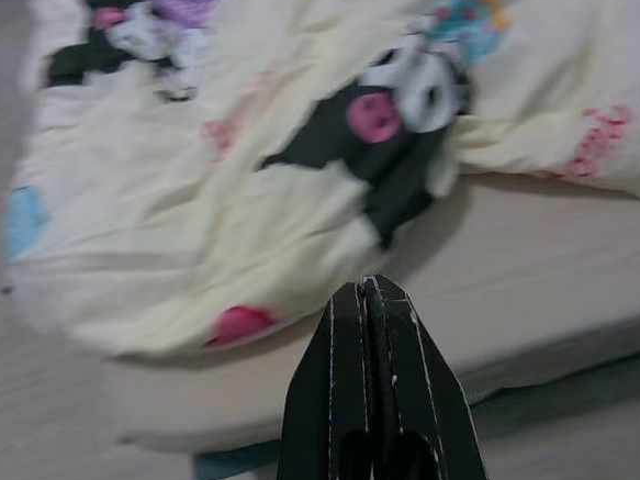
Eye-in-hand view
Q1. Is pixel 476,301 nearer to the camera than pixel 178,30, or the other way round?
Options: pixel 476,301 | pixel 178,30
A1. pixel 476,301

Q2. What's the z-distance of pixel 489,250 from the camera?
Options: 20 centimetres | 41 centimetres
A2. 41 centimetres

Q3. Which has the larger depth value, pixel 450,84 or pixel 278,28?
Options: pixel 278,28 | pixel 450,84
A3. pixel 278,28

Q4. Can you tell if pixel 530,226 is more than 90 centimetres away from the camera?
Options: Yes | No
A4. No

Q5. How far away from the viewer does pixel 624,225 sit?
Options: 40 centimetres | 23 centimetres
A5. 40 centimetres

